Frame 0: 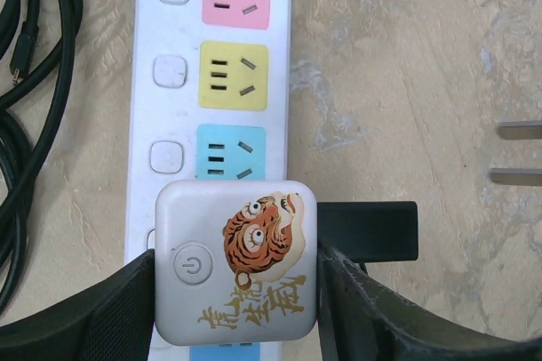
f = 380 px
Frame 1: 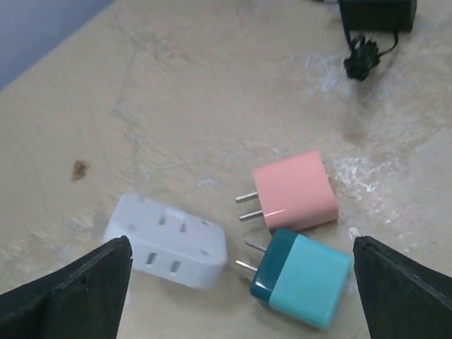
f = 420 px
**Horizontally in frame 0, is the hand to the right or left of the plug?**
right

